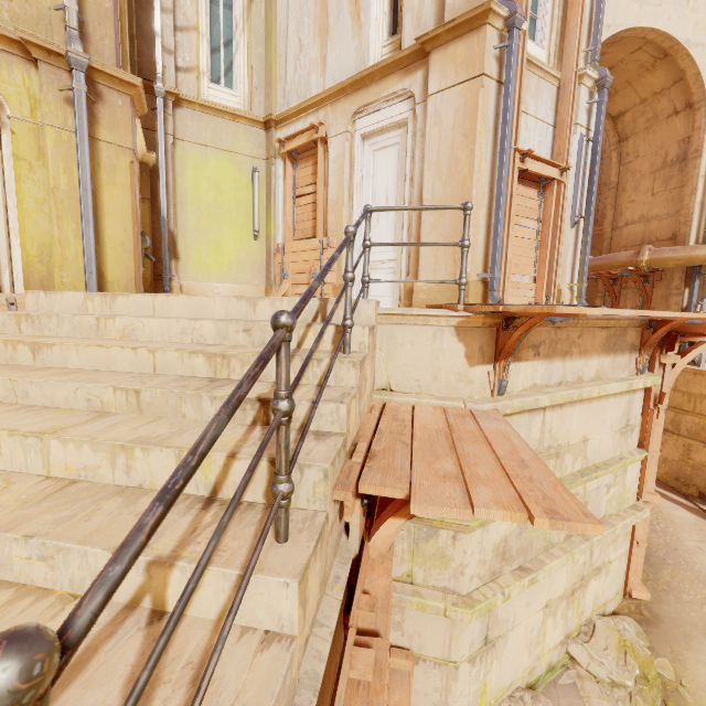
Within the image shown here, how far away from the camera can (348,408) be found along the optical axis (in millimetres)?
2252

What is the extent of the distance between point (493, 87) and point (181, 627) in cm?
757

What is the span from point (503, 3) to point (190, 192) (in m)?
7.08

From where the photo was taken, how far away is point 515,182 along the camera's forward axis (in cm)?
632

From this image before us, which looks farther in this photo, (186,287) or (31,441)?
(186,287)

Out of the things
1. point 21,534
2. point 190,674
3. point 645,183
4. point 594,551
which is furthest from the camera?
point 645,183

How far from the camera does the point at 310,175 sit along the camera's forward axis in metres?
8.62

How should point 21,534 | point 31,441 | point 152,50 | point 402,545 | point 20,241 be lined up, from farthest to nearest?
point 152,50
point 20,241
point 402,545
point 31,441
point 21,534

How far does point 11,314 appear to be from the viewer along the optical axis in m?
3.69

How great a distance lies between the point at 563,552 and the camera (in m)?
4.61

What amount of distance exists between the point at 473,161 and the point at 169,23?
7.61 meters

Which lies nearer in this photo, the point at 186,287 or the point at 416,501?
the point at 416,501

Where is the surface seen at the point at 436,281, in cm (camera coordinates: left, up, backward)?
(-85, 73, -361)

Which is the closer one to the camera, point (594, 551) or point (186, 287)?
point (594, 551)

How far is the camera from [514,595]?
4027mm

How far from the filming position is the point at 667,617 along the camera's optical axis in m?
5.82

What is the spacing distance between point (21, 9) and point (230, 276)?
5.32 metres

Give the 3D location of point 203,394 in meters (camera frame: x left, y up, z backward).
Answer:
(1.00, -0.28, -2.36)

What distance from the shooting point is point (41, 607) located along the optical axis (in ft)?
4.74

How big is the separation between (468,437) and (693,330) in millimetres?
5444

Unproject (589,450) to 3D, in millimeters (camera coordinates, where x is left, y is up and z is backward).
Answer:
(-3357, -1385, -5008)

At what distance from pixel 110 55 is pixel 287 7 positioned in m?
5.96

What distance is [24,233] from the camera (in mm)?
4523
